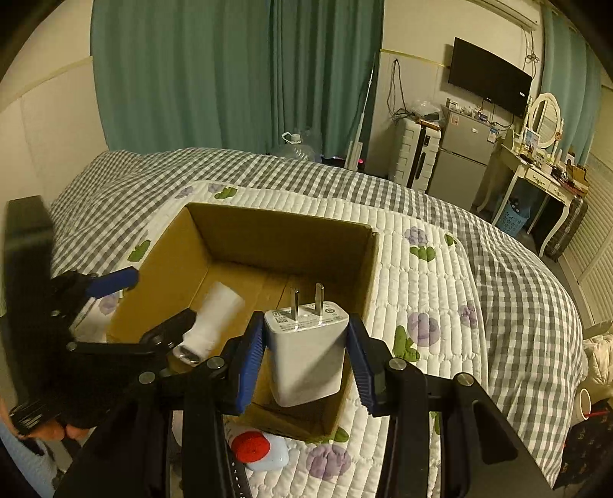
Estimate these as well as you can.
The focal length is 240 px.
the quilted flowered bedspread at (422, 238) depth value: 357 mm
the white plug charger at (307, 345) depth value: 105 mm
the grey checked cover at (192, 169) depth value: 464 mm
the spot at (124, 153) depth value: 609 mm
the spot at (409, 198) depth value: 428 mm
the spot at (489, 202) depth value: 1580 mm
